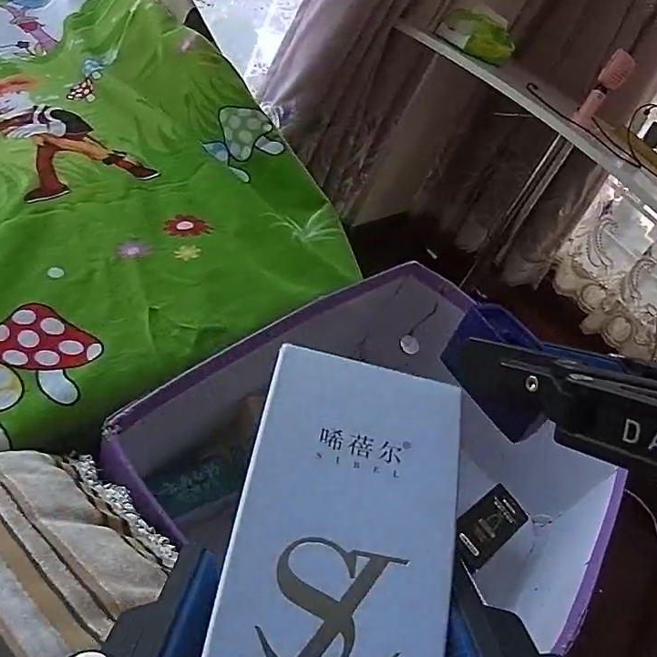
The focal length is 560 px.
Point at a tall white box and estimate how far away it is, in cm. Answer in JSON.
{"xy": [327, 627], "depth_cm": 8.9}
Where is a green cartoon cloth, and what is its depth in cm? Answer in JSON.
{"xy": [85, 203], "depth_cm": 35.6}
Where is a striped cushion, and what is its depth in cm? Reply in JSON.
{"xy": [4, 565], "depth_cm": 14.6}
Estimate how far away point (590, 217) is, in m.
1.514
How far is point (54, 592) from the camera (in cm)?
14.4
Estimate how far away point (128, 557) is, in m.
0.178
